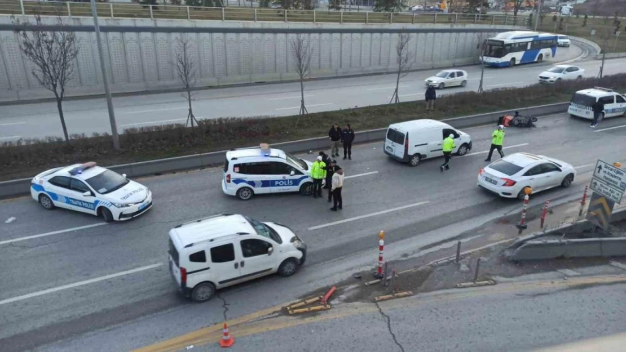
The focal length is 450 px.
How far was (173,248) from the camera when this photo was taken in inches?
380

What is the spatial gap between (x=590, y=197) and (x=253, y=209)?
11370 millimetres

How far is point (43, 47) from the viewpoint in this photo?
64.7ft

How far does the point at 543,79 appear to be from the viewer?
34875 mm

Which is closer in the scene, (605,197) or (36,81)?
(605,197)

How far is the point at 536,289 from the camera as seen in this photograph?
10.2 m

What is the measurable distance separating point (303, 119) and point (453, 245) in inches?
496

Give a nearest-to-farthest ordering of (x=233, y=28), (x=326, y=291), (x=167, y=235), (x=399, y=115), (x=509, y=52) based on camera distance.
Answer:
(x=326, y=291), (x=167, y=235), (x=399, y=115), (x=233, y=28), (x=509, y=52)

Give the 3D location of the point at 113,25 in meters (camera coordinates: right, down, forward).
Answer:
(-13.48, -10.18, 30.53)

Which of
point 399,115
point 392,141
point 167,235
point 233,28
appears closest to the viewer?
point 167,235

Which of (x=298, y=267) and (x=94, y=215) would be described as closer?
(x=298, y=267)

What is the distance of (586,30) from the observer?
66.0 meters

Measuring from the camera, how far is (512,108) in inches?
1030

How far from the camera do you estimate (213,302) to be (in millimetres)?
9820

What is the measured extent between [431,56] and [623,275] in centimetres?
3641

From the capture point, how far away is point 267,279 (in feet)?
35.0

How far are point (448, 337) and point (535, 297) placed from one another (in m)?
2.68

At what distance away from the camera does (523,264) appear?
1127 cm

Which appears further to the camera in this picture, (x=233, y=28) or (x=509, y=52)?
(x=509, y=52)

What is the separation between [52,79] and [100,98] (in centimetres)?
1286

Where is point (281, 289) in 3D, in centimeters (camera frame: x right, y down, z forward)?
(-71, 258, 1028)

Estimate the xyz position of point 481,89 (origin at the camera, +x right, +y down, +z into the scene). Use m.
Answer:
(11.16, -5.70, 29.84)

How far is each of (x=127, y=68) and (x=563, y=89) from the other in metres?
30.0
